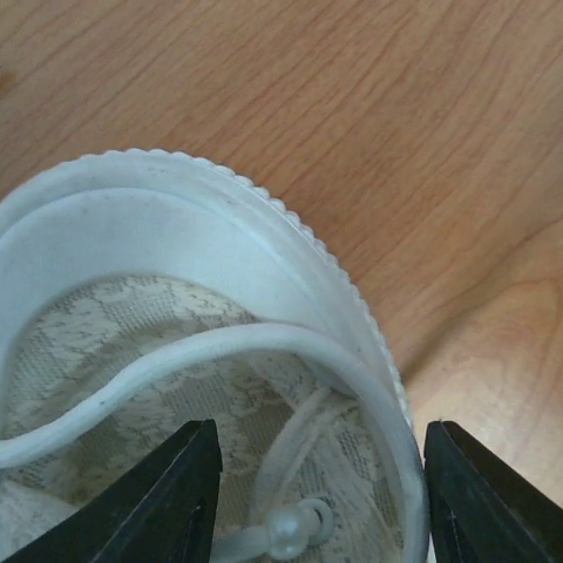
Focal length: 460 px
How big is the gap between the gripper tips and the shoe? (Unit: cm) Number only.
4.8

